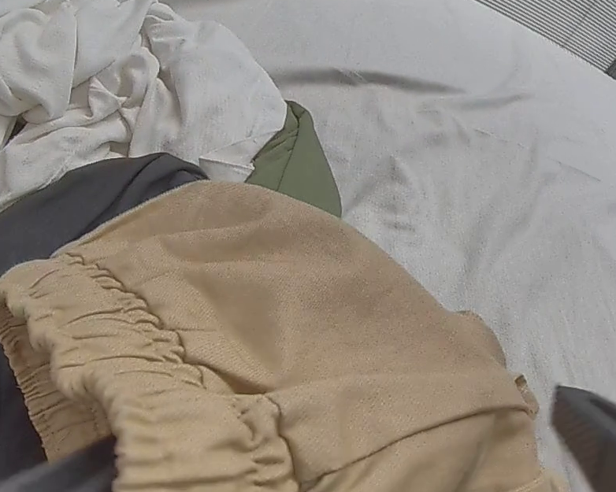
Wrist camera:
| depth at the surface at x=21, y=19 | 0.200 m. |
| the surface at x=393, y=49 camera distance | 0.495 m. |
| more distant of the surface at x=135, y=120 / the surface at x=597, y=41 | The surface at x=597, y=41. |
